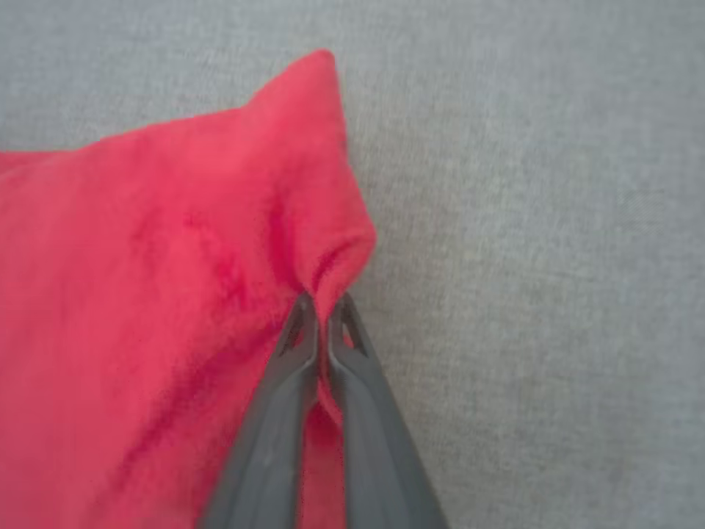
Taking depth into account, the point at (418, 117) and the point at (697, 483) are 159 millimeters apart.
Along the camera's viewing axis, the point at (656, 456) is 114 millimeters out.
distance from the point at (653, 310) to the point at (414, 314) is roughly 80 millimeters
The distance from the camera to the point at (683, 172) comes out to 134 millimeters.
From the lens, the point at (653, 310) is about 123 millimeters away.
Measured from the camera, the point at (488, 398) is 121 millimeters away.
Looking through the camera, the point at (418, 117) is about 145 millimeters away.
